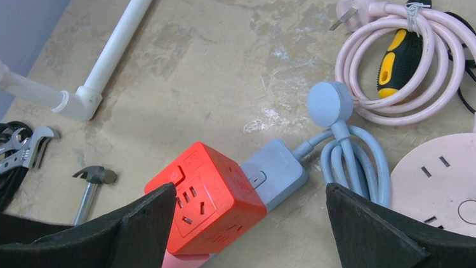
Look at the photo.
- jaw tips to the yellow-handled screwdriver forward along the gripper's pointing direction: 113mm
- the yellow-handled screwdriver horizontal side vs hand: right
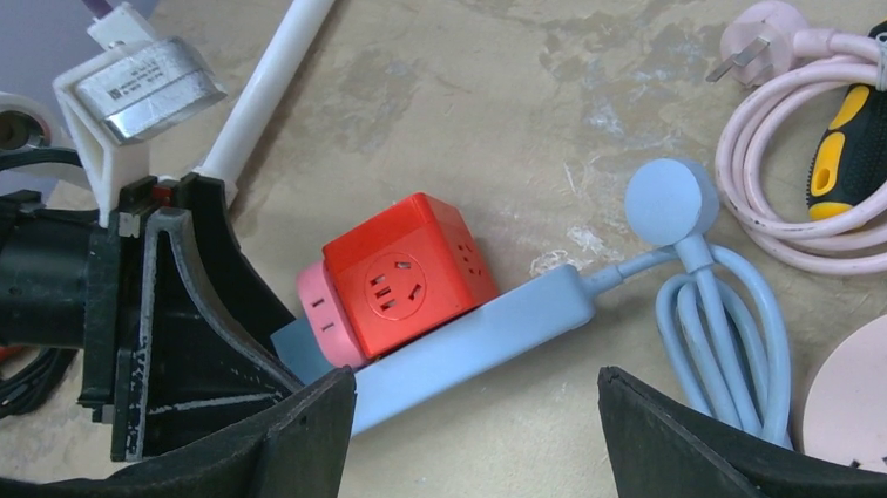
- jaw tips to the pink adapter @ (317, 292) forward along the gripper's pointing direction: 83mm
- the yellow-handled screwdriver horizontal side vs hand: right
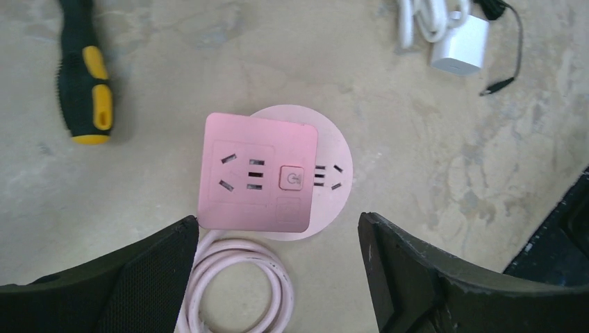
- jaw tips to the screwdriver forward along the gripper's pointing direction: 76mm
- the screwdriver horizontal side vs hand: left
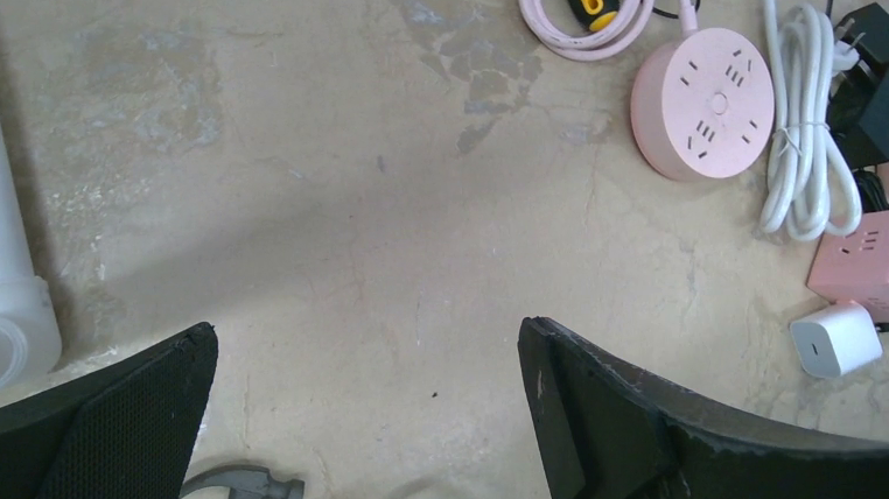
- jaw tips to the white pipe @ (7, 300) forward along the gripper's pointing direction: 56mm
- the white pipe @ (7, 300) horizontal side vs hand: left
